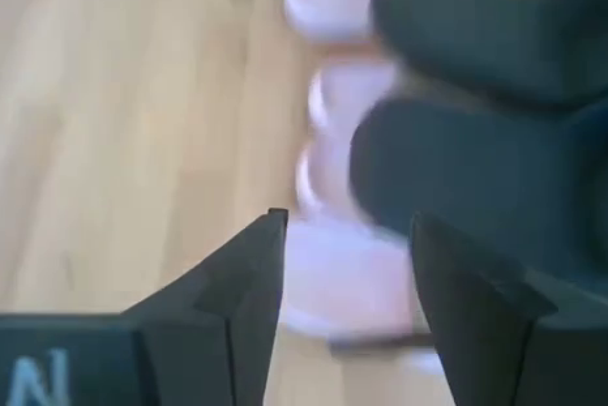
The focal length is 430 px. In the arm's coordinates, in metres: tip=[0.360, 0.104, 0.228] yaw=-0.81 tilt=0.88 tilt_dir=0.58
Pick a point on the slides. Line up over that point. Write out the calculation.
Slides: pixel (504, 159)
Spot straight below the gripper: (255, 346)
Error right in the image ≈ 0.121 m
Error up in the image ≈ 0.085 m
Image right, in the arm's axes = (cos(yaw), sin(yaw)) = (cos(-0.81), sin(-0.81)) = (0.689, -0.724)
Image up, in the arm's axes = (-sin(yaw), cos(yaw)) = (0.724, 0.689)
Move = error right × image right + error up × image up = 0.121 × (0.689, -0.724) + 0.085 × (0.724, 0.689) = (0.145, -0.029) m
New position = tip + move = (0.360, 0.104) + (0.145, -0.029) = (0.505, 0.075) m
Distance to move = √(0.145² + (-0.029)²) = 0.148 m
Lined up before moving (within 0.02 m)? 0.148 ≥ 0.02, so no
